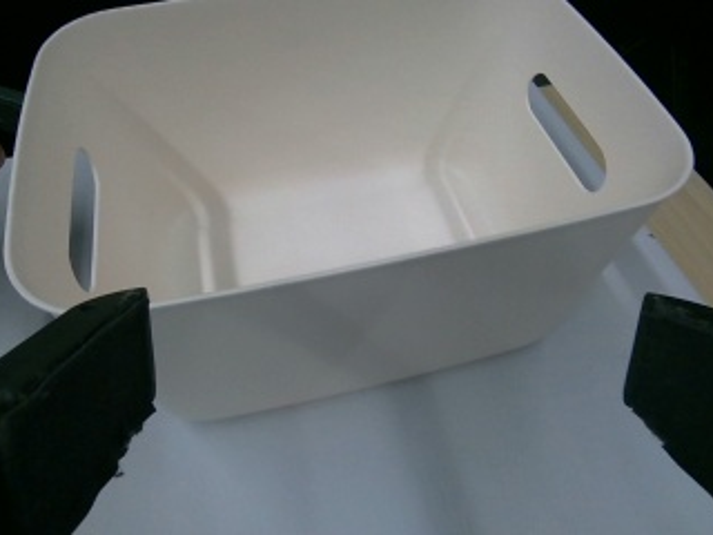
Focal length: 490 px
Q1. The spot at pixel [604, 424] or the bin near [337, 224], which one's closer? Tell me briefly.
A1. The spot at pixel [604, 424] is closer to the camera.

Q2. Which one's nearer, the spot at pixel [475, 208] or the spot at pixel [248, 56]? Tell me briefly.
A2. The spot at pixel [248, 56] is closest.

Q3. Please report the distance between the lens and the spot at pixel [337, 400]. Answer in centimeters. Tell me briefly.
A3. 28 cm or so.

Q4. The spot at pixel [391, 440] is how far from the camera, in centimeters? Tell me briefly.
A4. The spot at pixel [391, 440] sits about 27 cm away.

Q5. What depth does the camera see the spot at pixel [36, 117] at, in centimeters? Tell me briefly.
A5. Depth: 20 cm.

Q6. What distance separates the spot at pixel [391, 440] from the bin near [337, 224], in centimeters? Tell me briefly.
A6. It's about 15 cm.

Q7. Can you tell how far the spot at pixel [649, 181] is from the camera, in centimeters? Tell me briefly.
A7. Looks like 21 cm.

